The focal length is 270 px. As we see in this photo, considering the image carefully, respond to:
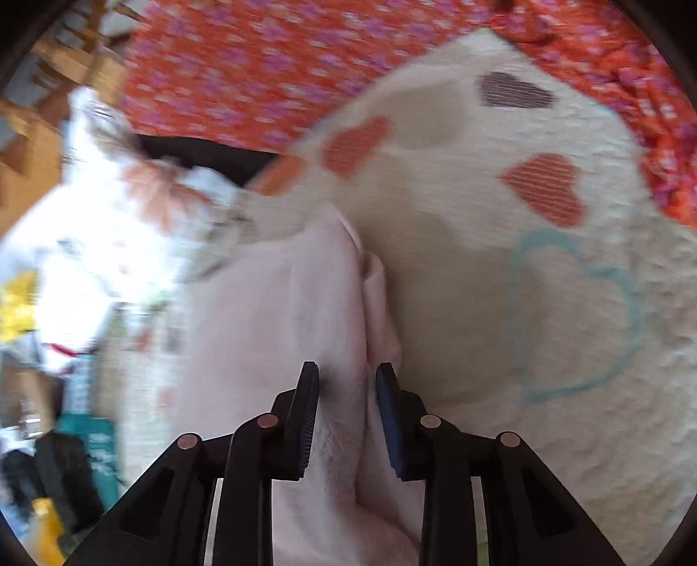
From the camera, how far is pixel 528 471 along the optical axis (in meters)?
0.047

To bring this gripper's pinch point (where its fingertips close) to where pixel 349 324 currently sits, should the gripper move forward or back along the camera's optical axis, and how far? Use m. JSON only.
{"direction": "back", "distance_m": 0.021}

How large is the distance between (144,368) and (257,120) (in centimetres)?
51.1

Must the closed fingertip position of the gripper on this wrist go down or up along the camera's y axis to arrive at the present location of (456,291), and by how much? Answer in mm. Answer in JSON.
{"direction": "up", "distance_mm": 40}

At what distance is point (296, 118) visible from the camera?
0.324 m

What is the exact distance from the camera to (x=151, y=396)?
0.375m

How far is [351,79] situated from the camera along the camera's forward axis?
27.5 cm

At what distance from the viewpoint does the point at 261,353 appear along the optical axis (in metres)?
0.139

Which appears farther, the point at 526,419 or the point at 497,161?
the point at 497,161

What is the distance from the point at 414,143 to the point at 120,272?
53.6 centimetres

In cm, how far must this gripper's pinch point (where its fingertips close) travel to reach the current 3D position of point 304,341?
2.7

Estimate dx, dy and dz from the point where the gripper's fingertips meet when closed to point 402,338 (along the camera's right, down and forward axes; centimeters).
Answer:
(3.1, -1.5, 1.3)

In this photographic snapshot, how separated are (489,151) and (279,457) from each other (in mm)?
198

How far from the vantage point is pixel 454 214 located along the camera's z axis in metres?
0.145

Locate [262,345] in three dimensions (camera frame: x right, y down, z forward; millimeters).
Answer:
(-45, 25, 141)

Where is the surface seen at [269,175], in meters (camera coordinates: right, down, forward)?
(-0.097, -0.161, 0.312)

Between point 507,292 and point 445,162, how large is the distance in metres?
0.100

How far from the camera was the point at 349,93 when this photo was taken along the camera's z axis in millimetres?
295

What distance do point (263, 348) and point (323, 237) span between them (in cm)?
6.8

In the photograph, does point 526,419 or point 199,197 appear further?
point 199,197

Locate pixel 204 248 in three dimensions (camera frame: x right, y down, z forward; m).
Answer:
(-0.214, -0.077, 0.362)

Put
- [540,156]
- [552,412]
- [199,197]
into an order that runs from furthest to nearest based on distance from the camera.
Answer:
[199,197], [540,156], [552,412]

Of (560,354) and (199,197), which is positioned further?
(199,197)

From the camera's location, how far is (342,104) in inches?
10.90

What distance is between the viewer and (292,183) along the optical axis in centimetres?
26.2

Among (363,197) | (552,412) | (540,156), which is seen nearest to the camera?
(552,412)

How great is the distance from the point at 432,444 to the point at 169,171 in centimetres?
45.2
